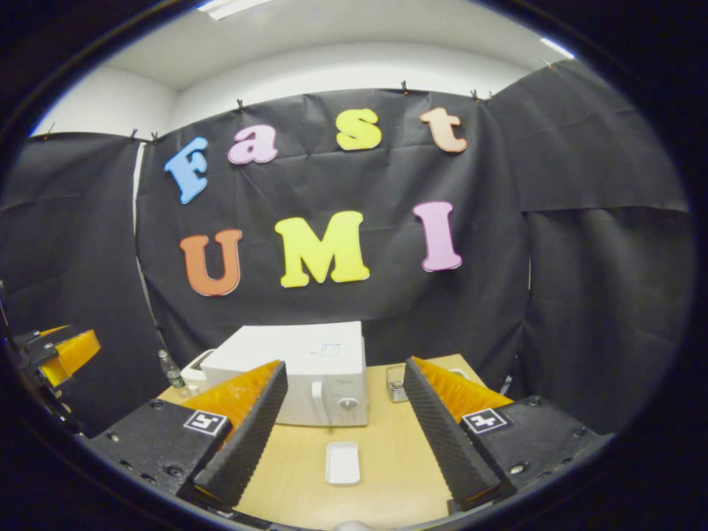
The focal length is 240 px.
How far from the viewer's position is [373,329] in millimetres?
946

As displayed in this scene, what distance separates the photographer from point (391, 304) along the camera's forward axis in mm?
934

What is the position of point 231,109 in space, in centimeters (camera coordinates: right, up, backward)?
(-60.4, 92.2, -81.6)

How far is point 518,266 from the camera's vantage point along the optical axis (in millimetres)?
887

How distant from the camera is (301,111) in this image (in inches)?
33.26

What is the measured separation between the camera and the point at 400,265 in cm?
92.2

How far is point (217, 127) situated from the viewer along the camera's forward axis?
0.824 metres

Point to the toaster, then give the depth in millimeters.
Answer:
(197, 372), 536 millimeters

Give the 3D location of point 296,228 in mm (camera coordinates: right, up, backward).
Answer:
(-237, 175, -939)

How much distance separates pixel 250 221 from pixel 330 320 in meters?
0.586

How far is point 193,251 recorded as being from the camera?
0.895 m

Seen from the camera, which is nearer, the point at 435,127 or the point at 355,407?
the point at 355,407

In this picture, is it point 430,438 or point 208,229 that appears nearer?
point 430,438

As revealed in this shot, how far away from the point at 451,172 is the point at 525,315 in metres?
0.842

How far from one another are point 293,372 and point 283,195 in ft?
2.519

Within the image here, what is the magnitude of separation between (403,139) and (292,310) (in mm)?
969

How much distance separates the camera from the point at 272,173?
891mm

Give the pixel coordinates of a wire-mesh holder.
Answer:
[395, 383]

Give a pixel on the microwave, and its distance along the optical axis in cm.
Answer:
(296, 372), 46.0 cm

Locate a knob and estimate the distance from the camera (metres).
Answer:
(346, 403), 0.465 metres

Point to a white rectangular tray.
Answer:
(342,463)

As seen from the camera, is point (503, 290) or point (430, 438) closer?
point (430, 438)
